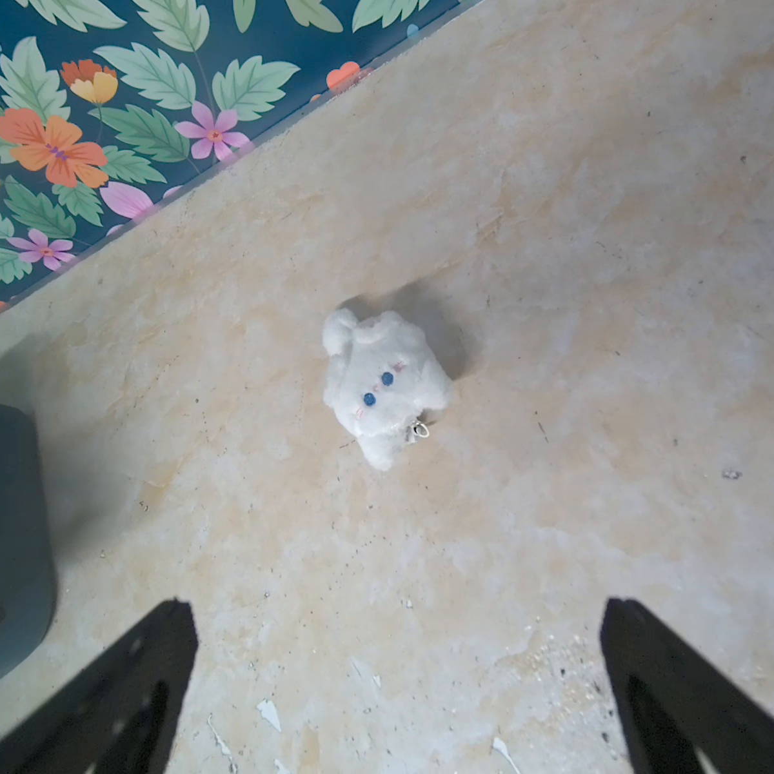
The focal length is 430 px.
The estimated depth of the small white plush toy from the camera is twenty-four centimetres.
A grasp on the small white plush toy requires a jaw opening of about six centimetres.
